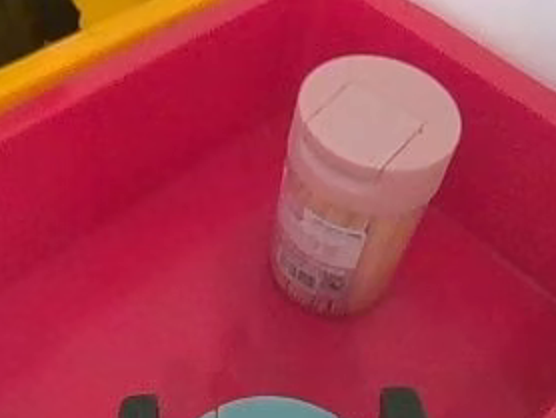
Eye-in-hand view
how far between pixel (551,255) and the pink lid at (359,183)
(Unit: centimeters)
Estimated: 10.2 centimetres.
In three-dimensional space, how far apart are pixel (343,215) and pixel (261,87) in centimeters?
Best guess: 9.5 centimetres.
Estimate the true distance between pixel (13,403) and pixel (69,373). (Unit: centimeters)
Just about 2.0 centimetres.
Tell me whether pixel (261,87) is closer to the camera than pixel (69,373). Reply YES or NO.
NO
what is the distance from camera to pixel (61,271) minus the distance to pixel (343,215)
(Unit: centimeters)
3.7 centimetres.
Which of pixel (13,403) and pixel (551,255) is at the front, depth-wise?
Going with pixel (13,403).
Say the depth of the pink lid at (359,183). (Unit: centimeters)
Looks like 22.8 centimetres.
